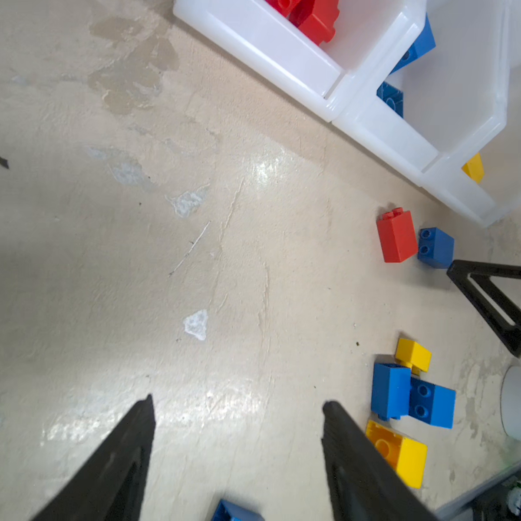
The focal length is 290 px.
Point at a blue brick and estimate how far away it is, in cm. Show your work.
Position in the image: (391, 377)
Edge pixels: (372, 390), (409, 393)
Apparent size = sqrt((409 - 372)**2 + (393 - 390)**2) = 37 px
Physical size ~ 3.4 cm
Distance = focal length * physical size / apparent size = 290 * 3.4 / 37 = 26.6 cm
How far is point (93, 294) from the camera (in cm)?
15.3
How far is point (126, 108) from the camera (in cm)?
16.5
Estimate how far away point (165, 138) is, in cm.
17.6
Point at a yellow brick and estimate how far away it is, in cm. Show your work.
Position in the image: (411, 355)
Edge pixels: (397, 345), (428, 367)
Apparent size = sqrt((428 - 397)**2 + (367 - 345)**2) = 38 px
Physical size ~ 3.5 cm
Distance = focal length * physical size / apparent size = 290 * 3.5 / 38 = 26.7 cm
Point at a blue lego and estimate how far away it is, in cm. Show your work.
Position in the image: (434, 254)
Edge pixels: (434, 267), (437, 228)
Apparent size = sqrt((437 - 434)**2 + (267 - 228)**2) = 39 px
Physical size ~ 3.8 cm
Distance = focal length * physical size / apparent size = 290 * 3.8 / 39 = 28.3 cm
